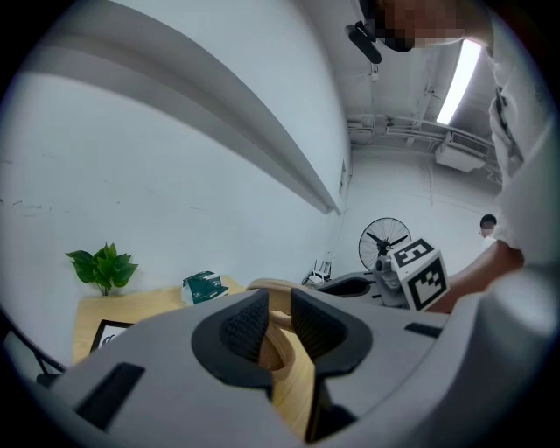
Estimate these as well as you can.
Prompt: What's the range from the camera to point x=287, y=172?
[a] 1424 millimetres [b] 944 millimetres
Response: b

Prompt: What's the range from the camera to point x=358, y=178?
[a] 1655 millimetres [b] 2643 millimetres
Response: b

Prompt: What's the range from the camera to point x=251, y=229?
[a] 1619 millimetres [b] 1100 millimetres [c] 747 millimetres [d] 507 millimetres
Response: c

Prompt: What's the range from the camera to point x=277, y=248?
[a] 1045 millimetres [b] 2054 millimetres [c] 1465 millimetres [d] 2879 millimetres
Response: a

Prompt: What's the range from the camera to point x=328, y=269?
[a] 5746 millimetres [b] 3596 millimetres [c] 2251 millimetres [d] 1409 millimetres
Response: c

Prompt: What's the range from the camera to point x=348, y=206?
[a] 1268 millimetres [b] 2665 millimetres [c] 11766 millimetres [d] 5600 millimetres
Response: b

